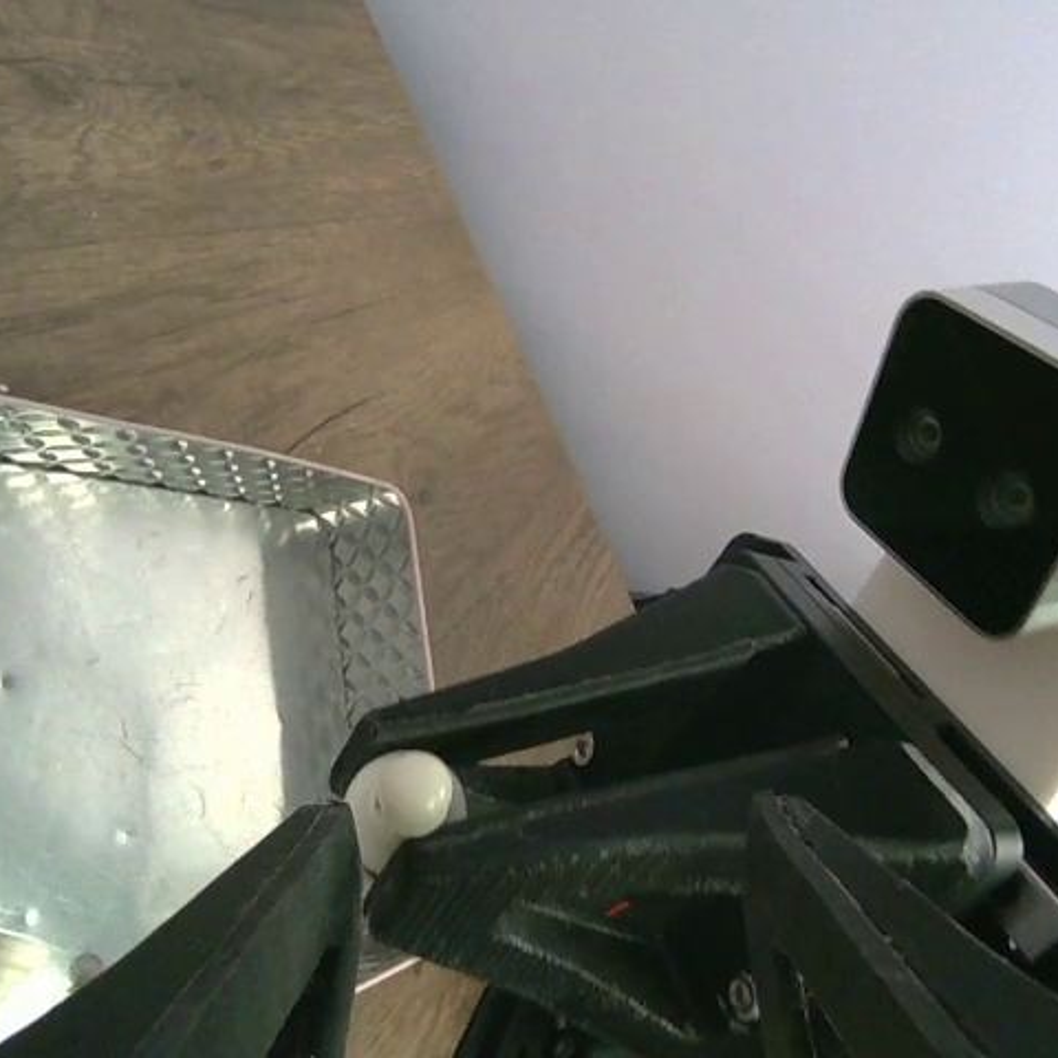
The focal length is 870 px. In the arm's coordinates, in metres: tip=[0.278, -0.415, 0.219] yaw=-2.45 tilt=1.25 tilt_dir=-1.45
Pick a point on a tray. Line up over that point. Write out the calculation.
Tray: at (122, 633)
Going straight down, the gripper lands at: (471, 858)
Gap right in the picture ≈ 0.059 m, ignoring height (the point only appears left of the landing spot because of the viewpoint)
Gap up in the picture ≈ 0.089 m
Picture right, in the arm's axes = (cos(yaw), sin(yaw)) = (cos(-2.45), sin(-2.45)) = (-0.770, -0.638)
Picture up, in the arm's axes = (-sin(yaw), cos(yaw)) = (0.638, -0.770)
Move = gap right × picture right + gap up × picture up = 0.059 × (-0.770, -0.638) + 0.089 × (0.638, -0.770) = (0.011, -0.106) m
Target = tip + move = (0.278, -0.415) + (0.011, -0.106) = (0.289, -0.521) m
Length of the move = √(0.011² + (-0.106)²) = 0.107 m
Already lined up (within 0.02 m)? 0.107 ≥ 0.02, so no
